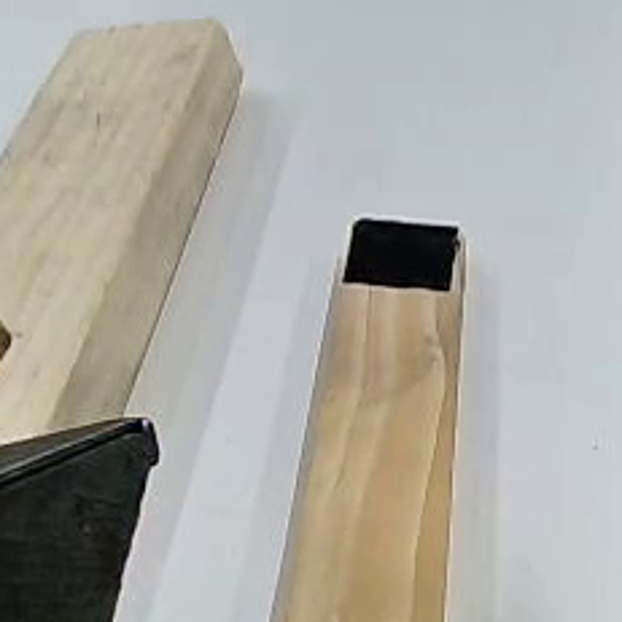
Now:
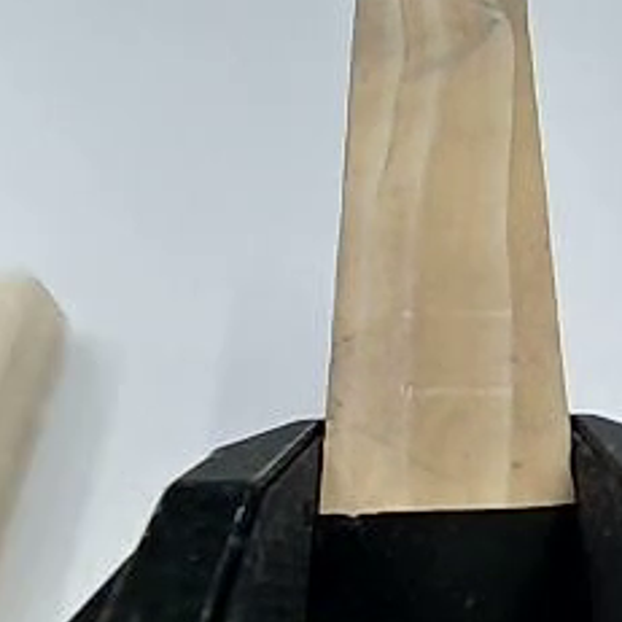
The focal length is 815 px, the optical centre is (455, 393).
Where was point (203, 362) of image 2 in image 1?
[367, 127]
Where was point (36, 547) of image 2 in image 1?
[212, 273]
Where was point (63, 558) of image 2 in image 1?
[236, 284]
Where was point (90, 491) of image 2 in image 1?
[261, 230]
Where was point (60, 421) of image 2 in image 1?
[232, 168]
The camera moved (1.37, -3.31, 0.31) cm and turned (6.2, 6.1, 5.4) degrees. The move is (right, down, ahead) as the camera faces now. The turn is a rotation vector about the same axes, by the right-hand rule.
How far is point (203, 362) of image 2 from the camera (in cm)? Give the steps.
Same point in image 1: (367, 127)
Lens distortion: small
Corrected for the turn = (367, 127) rotated by (-6.2, -6.1, -5.4) degrees = (261, 231)
Shift in y = 231 − 362 = -131 px
Pixels from centre = 231 − 393 = -162 px
Depth = (focal length × move down − pixels from centre × move ahead) ÷ shift = (815 × (-3.31) − (-162) × 0.31) ÷ (-131) = (-2697.65 − (-50.22)) ÷ (-131) = -2647.43 ÷ (-131) = 20.2 cm
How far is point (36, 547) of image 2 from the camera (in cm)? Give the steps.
Same point in image 1: (212, 273)
Lens distortion: small
Corrected for the turn = (212, 273) rotated by (-6.2, -6.1, -5.4) degrees = (110, 387)
Shift in y = 387 − 547 = -160 px
Pixels from centre = 387 − 393 = -6 px
Depth = (focal length × move down − pixels from centre × move ahead) ÷ shift = (815 × (-3.31) − (-6) × 0.31) ÷ (-160) = (-2697.65 − (-1.86)) ÷ (-160) = -2695.79 ÷ (-160) = 16.8 cm
